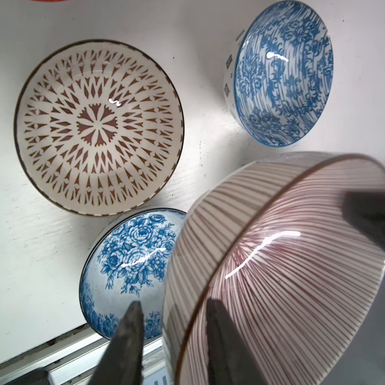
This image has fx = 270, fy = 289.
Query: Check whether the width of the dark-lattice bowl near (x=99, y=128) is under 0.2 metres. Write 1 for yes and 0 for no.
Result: 1
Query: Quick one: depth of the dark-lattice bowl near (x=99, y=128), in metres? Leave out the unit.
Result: 0.223
